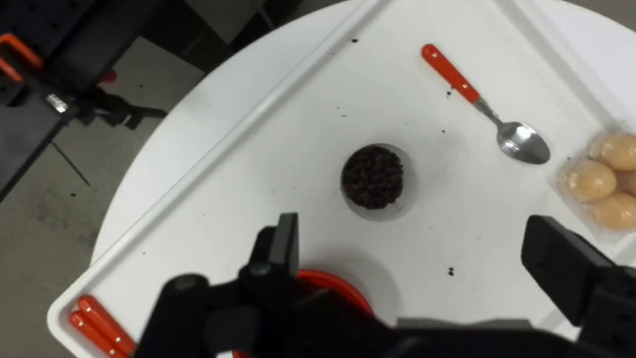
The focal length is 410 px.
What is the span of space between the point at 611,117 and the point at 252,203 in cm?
43.2

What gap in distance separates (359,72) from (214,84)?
17.1 cm

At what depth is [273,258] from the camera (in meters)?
0.122

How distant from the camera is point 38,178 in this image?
4.648 feet

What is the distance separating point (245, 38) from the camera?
48.92 inches

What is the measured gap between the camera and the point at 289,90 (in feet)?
1.552

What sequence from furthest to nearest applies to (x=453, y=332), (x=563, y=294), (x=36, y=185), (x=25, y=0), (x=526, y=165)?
(x=36, y=185), (x=526, y=165), (x=25, y=0), (x=563, y=294), (x=453, y=332)

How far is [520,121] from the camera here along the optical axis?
483 millimetres

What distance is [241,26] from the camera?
1.258 meters

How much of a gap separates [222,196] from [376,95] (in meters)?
0.219

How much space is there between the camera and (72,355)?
1491mm

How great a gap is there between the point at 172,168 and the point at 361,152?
0.753 ft

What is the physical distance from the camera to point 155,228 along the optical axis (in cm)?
50.7

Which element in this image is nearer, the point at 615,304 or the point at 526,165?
the point at 615,304

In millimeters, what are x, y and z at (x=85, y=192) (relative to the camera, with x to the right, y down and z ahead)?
(-784, 44, 1425)

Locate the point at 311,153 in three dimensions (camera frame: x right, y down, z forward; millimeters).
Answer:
(-7, -30, 493)

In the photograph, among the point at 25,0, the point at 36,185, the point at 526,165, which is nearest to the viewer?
the point at 25,0

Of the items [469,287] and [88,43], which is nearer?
[88,43]

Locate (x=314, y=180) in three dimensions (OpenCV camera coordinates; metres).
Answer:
(-0.004, 0.003, 0.497)

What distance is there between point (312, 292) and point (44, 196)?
5.291 feet

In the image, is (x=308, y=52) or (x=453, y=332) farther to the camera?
(x=308, y=52)

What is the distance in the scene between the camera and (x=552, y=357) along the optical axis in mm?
86

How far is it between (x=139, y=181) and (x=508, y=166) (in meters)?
0.446
